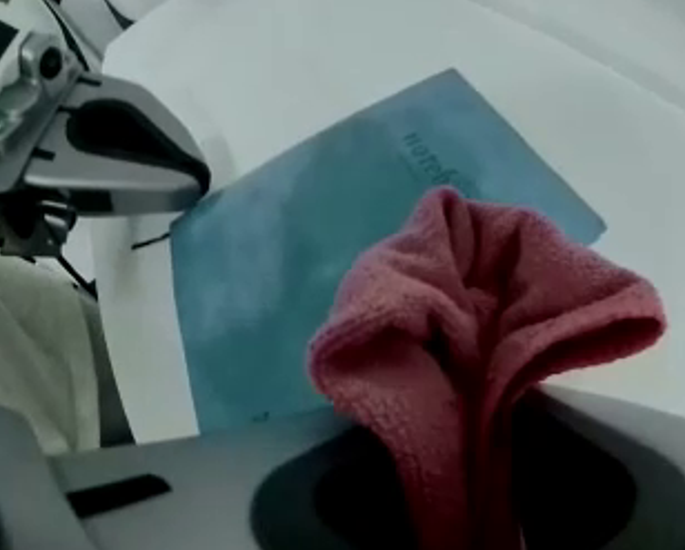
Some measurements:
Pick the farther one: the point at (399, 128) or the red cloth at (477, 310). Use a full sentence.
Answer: In terms of distance to the camera, between the point at (399, 128) and the red cloth at (477, 310) the larger belongs to the point at (399, 128).
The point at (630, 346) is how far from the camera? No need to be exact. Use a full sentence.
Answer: The point at (630, 346) is at a depth of 72 mm.
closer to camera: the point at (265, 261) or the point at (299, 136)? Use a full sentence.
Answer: Of the point at (265, 261) and the point at (299, 136), the lower depth value goes to the point at (265, 261).
